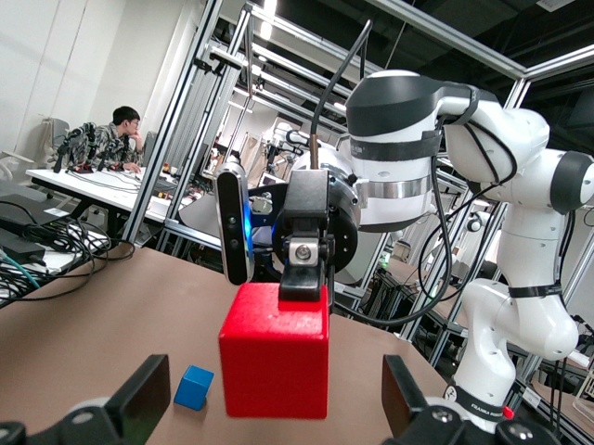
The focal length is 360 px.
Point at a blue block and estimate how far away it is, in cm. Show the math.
Pixel: (197, 380)
Edge pixels: (180, 382), (206, 392)
Size in pixels = sqrt((206 - 180)^2 + (392 - 382)^2) = 28 px
Real size: about 4.8 cm
Distance = focal length * real size / size in pixels = 360 * 4.8 / 28 = 61.7 cm
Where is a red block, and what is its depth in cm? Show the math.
Pixel: (273, 340)
Edge pixels: (273, 284), (273, 417)
Size in pixels = 417 - 284 = 133 px
Real size: about 6.5 cm
Distance = focal length * real size / size in pixels = 360 * 6.5 / 133 = 17.6 cm
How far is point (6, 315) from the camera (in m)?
0.69
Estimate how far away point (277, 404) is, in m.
0.17
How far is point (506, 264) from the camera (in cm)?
69.2
